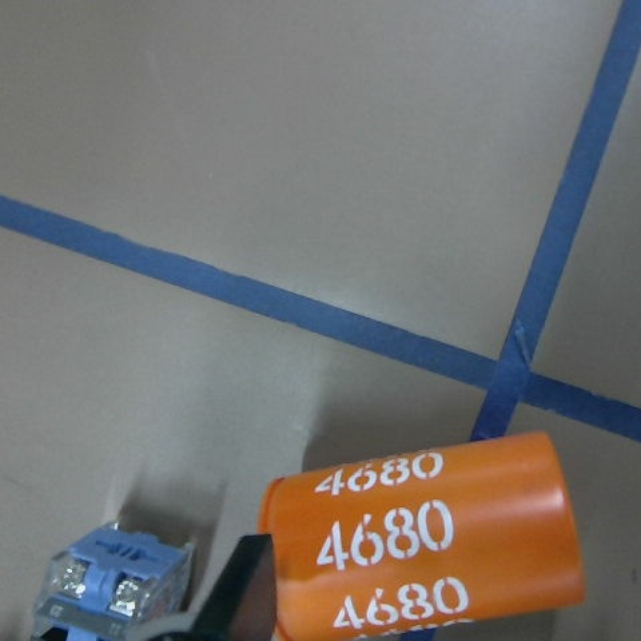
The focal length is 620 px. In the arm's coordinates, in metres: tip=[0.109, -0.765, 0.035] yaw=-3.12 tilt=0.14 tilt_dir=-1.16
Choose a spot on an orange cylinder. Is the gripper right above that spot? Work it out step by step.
Orange cylinder: pixel (426, 541)
Going straight down, the gripper lands at: (457, 545)
Gap right in the picture ≈ -0.008 m
Gap up in the picture ≈ 0.004 m
Picture right, in the arm's axes = (cos(yaw), sin(yaw)) = (cos(-3.12), sin(-3.12)) = (-1.000, -0.022)
Picture up, in the arm's axes = (-sin(yaw), cos(yaw)) = (0.022, -1.000)
Move = gap right * picture right + gap up * picture up = -0.008 * (-1.000, -0.022) + 0.004 * (0.022, -1.000) = (0.008, -0.004) m
Goal = tip + move = (0.109, -0.765) + (0.008, -0.004) = (0.117, -0.769) m
Distance to move = sqrt(0.008^2 + (-0.004)^2) = 0.009 m
Lined up (within 0.02 m)? 0.009 < 0.02, so yes
